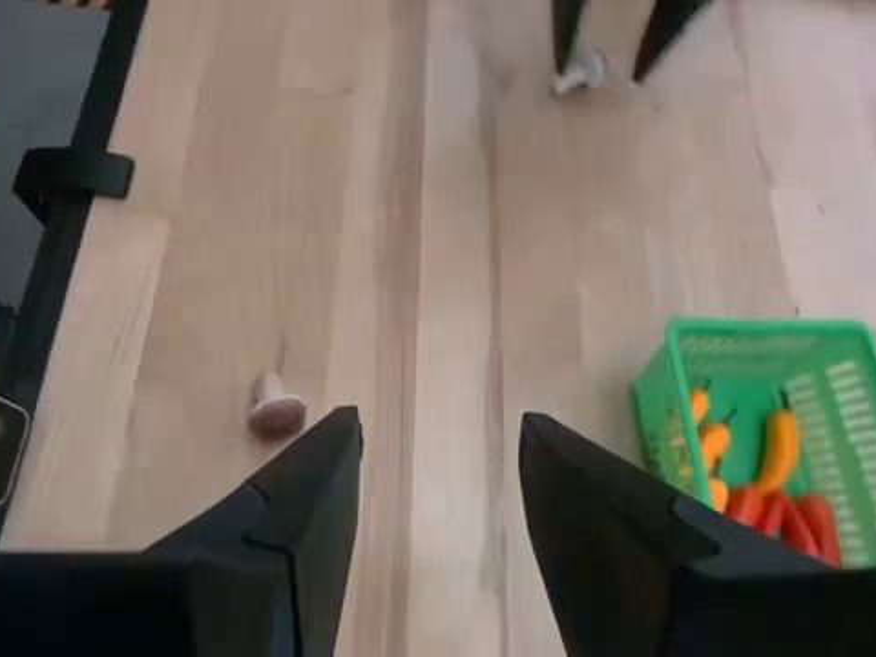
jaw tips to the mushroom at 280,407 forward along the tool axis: 14.7cm.
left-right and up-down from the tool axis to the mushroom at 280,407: Left by 6.2cm, down by 7.2cm.
